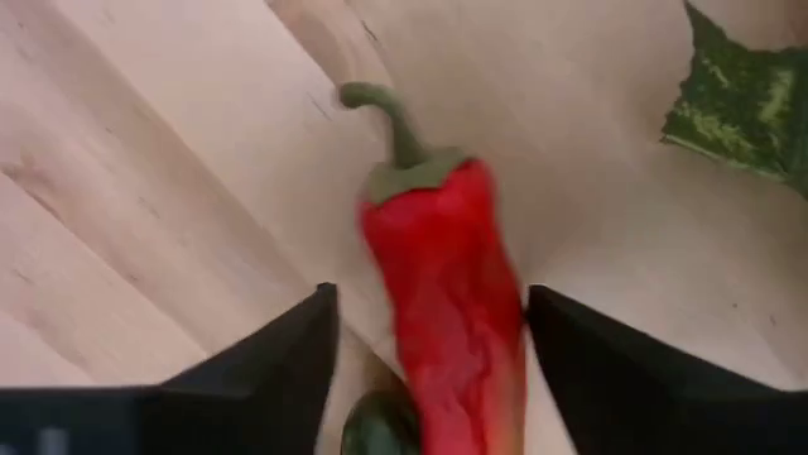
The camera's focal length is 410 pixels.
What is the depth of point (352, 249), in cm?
11.9
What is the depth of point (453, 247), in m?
0.09
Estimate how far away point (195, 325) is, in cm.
13.5
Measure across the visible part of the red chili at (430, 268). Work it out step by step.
Actual size ≈ 2.8 cm
Edge pixels: (384, 280), (504, 251)
Size in pixels = √((504 − 384)² + (280 − 251)²) = 123 px
